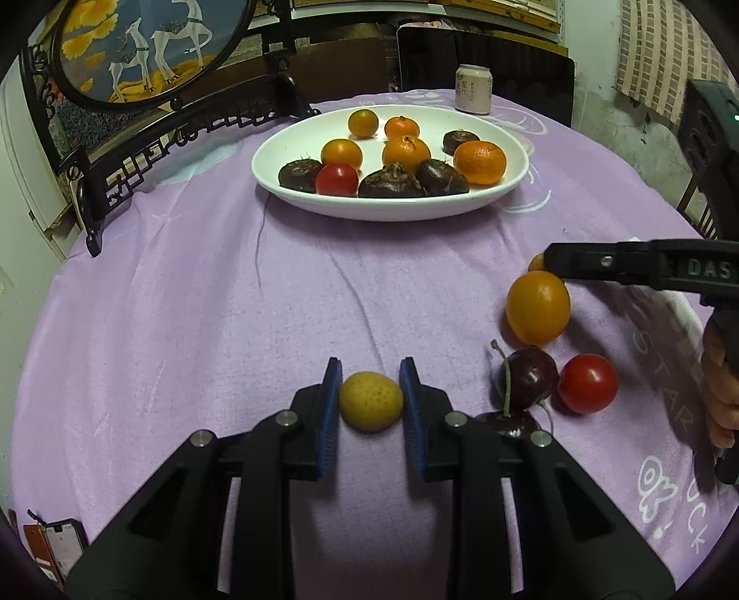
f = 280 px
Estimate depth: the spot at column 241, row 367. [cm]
13.2 centimeters
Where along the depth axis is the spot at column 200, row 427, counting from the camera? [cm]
11.1 centimeters
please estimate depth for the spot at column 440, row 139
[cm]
29.1 centimeters
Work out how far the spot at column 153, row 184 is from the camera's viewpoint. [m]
0.327 meters
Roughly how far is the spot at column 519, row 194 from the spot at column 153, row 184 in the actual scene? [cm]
49.4 centimeters
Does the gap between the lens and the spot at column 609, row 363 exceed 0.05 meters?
yes
